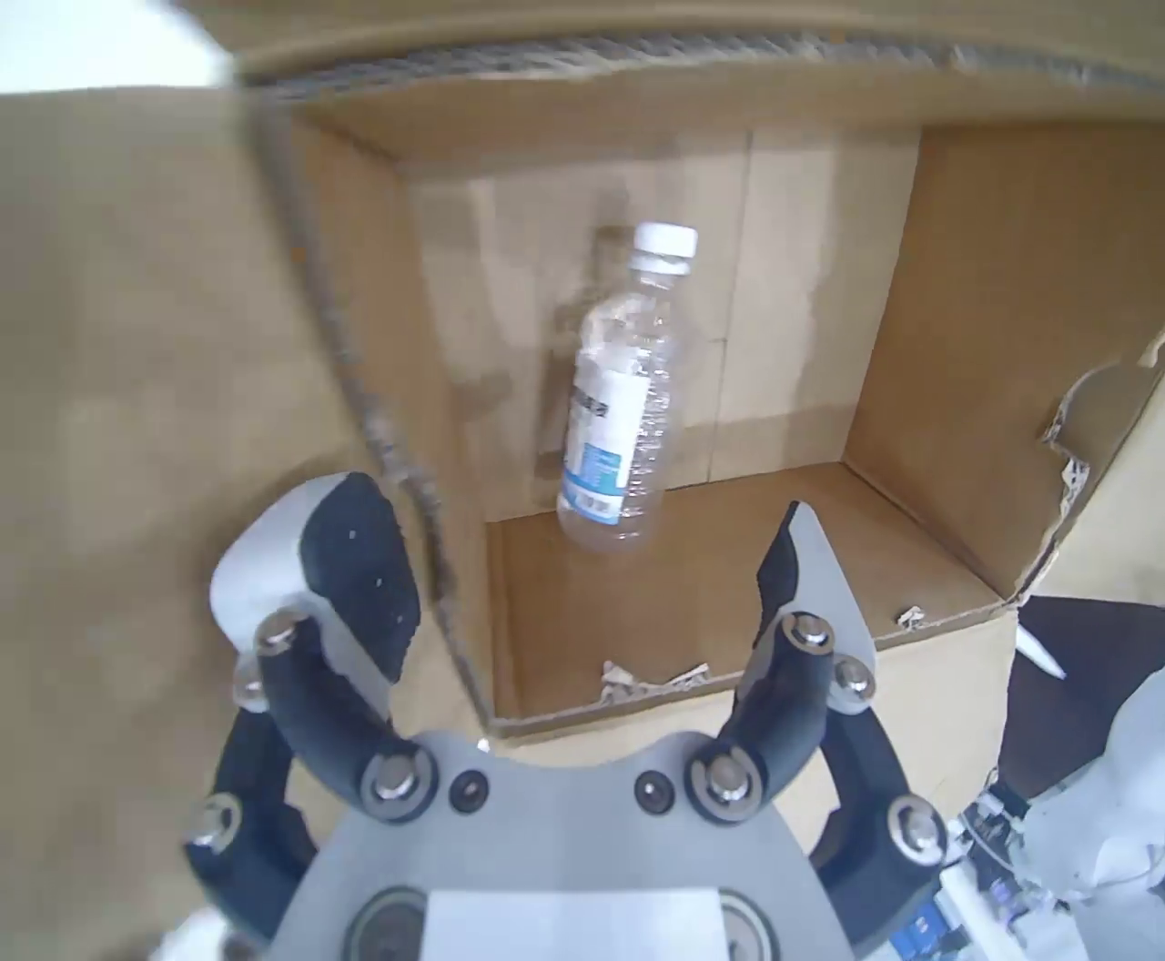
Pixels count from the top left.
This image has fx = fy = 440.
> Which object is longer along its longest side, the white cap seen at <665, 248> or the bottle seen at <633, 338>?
the bottle
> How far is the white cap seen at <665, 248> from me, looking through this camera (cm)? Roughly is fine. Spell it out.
twenty centimetres
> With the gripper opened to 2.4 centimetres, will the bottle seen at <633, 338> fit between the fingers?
no
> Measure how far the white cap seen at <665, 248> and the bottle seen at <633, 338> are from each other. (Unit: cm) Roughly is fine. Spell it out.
four centimetres
